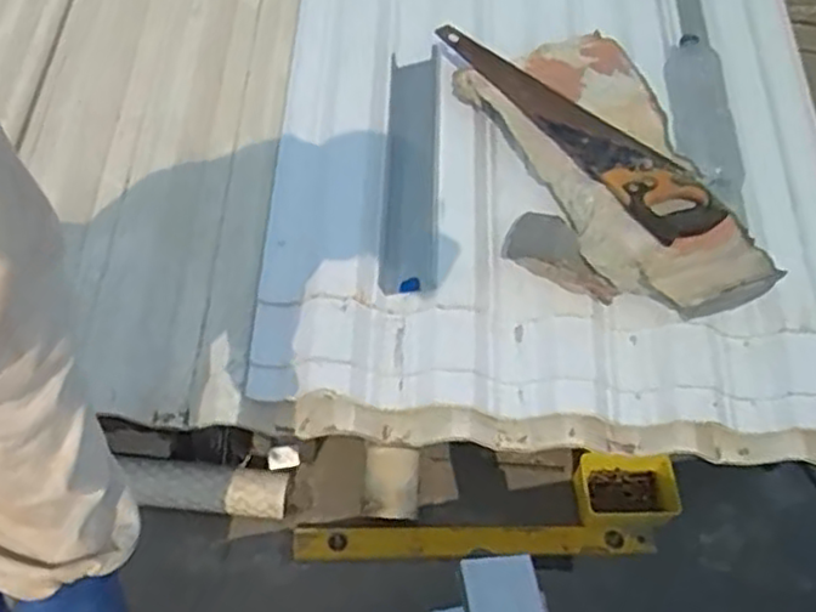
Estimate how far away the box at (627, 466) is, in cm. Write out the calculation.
Opposite edges: (574, 489), (678, 489)
Actual span ≈ 17.2 cm
Apparent span = 678 - 574 = 104 px
Focal length ≈ 830 px
Depth = focal length × actual span / apparent span = 830 × 17.2 / 104 = 137.3 cm
